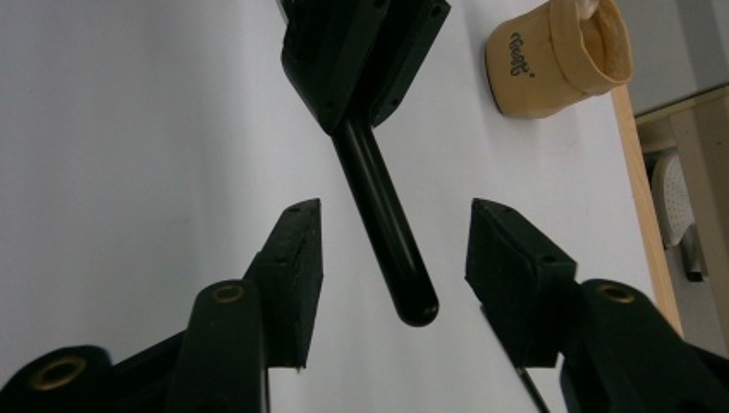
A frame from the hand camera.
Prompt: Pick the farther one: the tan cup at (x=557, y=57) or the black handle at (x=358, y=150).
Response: I think the tan cup.

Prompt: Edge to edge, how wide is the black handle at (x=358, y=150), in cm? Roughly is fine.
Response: I'd say 1 cm.

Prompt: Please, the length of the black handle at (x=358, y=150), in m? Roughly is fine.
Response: I make the black handle at (x=358, y=150) about 0.06 m.

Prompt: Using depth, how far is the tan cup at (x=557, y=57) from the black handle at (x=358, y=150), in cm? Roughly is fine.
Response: Around 22 cm.

